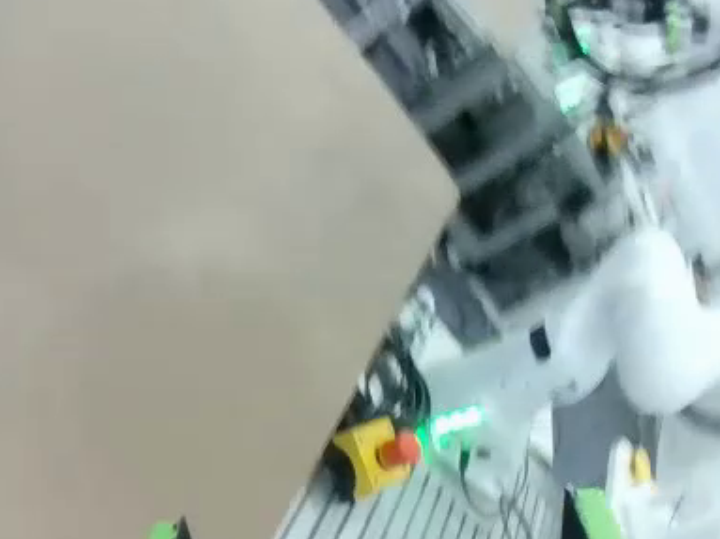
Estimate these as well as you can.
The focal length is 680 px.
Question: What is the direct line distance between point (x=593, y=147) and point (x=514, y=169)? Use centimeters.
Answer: Looks like 36.3 cm.

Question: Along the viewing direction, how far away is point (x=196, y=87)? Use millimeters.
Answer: Roughly 680 mm from the viewpoint.

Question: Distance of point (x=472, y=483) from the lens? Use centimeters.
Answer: Its depth is about 93.3 cm.

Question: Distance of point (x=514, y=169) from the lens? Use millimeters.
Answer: Close to 2826 mm.

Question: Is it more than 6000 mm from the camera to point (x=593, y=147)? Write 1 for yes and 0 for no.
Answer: 0

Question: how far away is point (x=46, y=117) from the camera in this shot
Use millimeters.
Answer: Point (x=46, y=117) sits about 517 mm away.

